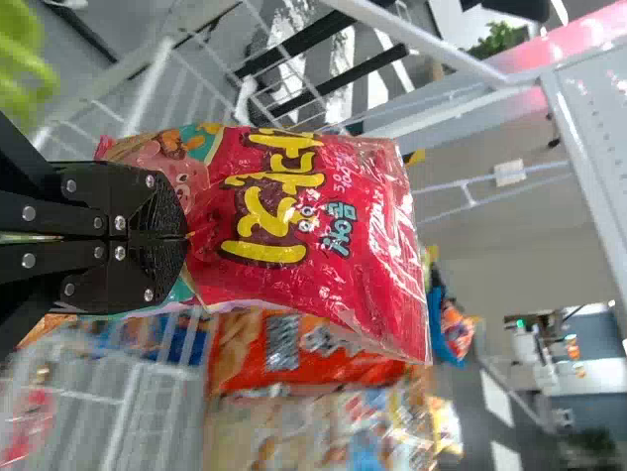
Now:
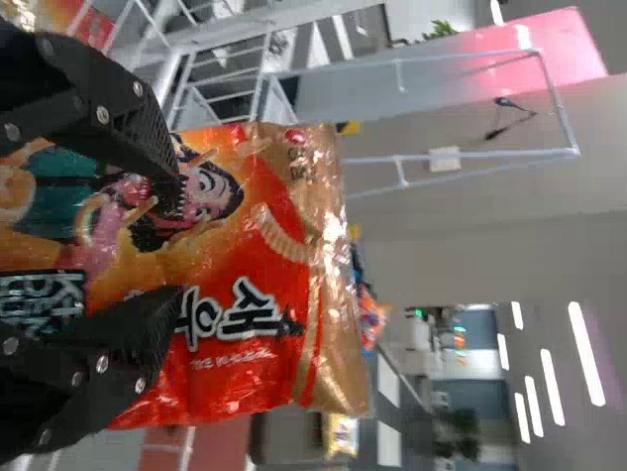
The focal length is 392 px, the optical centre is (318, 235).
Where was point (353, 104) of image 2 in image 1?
[415, 135]
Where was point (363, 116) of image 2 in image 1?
[425, 144]
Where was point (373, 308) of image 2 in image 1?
[461, 320]
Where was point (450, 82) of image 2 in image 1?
[505, 100]
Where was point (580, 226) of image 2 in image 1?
out of view
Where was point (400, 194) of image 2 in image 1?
[470, 213]
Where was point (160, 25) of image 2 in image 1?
[243, 102]
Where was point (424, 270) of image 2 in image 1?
[506, 279]
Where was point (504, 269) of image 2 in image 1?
[590, 269]
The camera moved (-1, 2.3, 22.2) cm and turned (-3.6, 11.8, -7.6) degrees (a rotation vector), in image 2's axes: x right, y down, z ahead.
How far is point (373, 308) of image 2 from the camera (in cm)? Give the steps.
Match in image 1: (461, 320)
Lens distortion: small
Without the rotation = (461, 320) rotated by (3.6, -11.8, 7.6) degrees = (364, 303)
Shift in x = 364 - 373 = -9 px, too small to triangulate
Estimated depth: about 137.9 cm
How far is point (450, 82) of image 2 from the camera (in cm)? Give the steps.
Match in image 1: (505, 100)
Lens distortion: small
Without the rotation = (505, 100) rotated by (3.6, -11.8, 7.6) degrees = (433, 103)
Shift in y = 103 - 82 = 21 px
Pixels from centre = 103 - 235 = -132 px
Depth = (focal length * move down - pixels from centre * move ahead) / shift = (392 * 2.3 - (-132) * 22.2) / 21 = (901.6 - (-2930.4)) / 21 = 3832 / 21 = 182.5 cm
